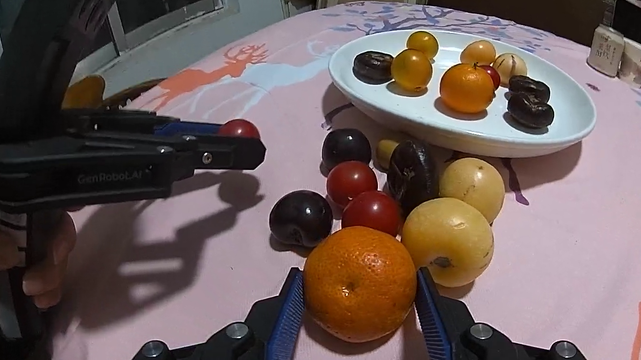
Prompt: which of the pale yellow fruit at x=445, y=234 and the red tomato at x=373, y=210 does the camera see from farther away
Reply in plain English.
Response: Between the pale yellow fruit at x=445, y=234 and the red tomato at x=373, y=210, the more distant from the lens is the red tomato.

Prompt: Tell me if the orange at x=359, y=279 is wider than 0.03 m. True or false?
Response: True

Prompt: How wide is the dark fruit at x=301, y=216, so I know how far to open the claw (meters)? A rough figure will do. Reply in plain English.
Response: To fit around the dark fruit at x=301, y=216, the fingers should spread 0.03 m.

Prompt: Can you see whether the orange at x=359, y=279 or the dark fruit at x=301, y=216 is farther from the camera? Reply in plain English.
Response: Comparing the orange at x=359, y=279 with the dark fruit at x=301, y=216, the object at greater depth is the dark fruit.

